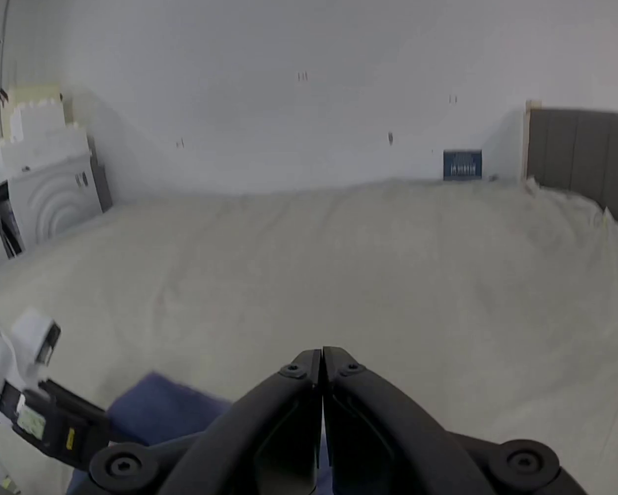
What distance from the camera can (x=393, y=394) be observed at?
0.072 m

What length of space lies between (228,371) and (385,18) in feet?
4.097

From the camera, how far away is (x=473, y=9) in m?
0.729

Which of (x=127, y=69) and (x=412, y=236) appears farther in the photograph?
(x=127, y=69)

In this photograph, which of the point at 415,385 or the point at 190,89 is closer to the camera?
the point at 415,385

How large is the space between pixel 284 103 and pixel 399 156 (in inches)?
21.05

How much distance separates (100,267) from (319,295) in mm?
601

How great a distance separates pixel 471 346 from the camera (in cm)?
29.9

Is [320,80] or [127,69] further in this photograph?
[127,69]

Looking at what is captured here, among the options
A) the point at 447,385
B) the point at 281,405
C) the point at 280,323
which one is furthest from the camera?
the point at 280,323

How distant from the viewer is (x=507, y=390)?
0.754ft

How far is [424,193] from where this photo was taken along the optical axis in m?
0.849

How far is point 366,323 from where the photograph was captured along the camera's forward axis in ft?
1.227

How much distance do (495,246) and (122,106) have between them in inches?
69.33

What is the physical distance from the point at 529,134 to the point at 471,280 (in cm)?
87.7

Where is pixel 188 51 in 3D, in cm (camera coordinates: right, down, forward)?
(-58.2, -90.2, 102.3)

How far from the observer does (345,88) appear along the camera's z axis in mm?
1007

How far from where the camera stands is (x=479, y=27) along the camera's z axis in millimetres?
764

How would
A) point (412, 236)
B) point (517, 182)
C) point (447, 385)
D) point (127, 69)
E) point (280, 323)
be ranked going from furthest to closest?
point (127, 69) > point (517, 182) > point (412, 236) > point (280, 323) > point (447, 385)

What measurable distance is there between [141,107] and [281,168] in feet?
2.806

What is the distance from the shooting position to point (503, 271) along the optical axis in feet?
1.329

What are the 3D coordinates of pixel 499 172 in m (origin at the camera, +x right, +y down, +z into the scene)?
(0.836, -0.319, 1.016)

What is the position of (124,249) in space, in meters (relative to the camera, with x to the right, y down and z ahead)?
(-0.543, 0.014, 0.713)
